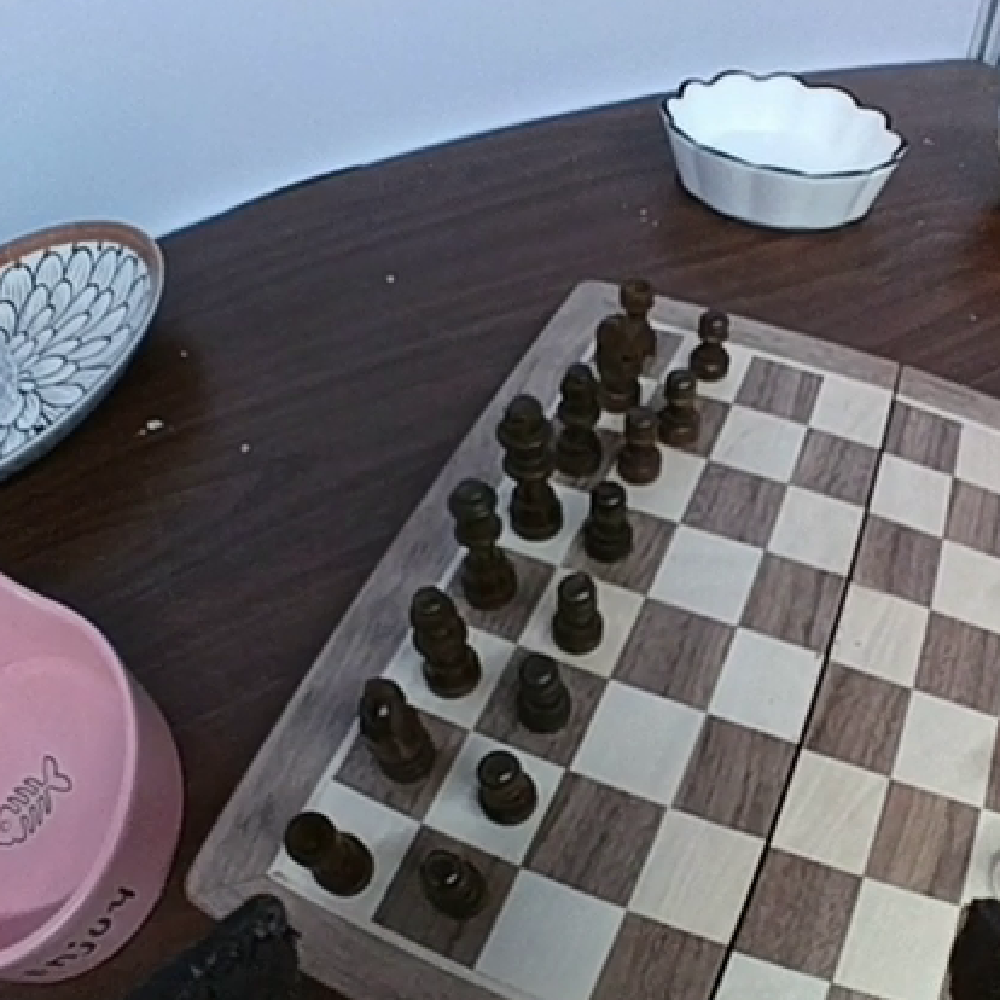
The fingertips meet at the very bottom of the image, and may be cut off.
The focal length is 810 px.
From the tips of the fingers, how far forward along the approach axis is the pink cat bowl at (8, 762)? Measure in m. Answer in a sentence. The fingertips would draw even with the pink cat bowl at (8, 762) after a forward move of 0.103 m.
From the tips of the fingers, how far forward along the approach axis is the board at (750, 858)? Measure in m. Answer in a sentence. The fingertips would draw even with the board at (750, 858) after a forward move of 0.087 m.
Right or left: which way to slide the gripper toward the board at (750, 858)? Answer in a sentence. Relative to the end effector, the board at (750, 858) falls on the right.
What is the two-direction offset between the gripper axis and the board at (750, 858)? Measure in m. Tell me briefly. It's 0.033 m right and 0.076 m down.
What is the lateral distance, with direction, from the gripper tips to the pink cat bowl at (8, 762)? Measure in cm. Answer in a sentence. Lining my fingers up with the pink cat bowl at (8, 762) takes a sideways move of 21.5 cm left.
